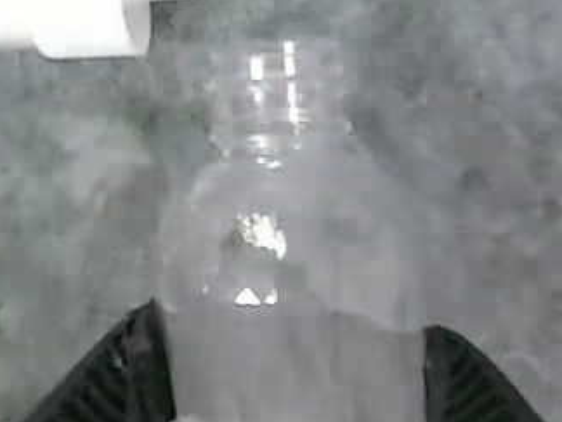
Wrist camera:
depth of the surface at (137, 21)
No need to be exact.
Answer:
About 6 inches
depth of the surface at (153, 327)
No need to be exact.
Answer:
About 5 inches
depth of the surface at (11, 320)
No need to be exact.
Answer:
About 7 inches
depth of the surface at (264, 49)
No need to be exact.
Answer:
About 6 inches
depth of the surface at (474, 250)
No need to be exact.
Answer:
About 7 inches
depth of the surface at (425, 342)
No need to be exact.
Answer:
About 5 inches
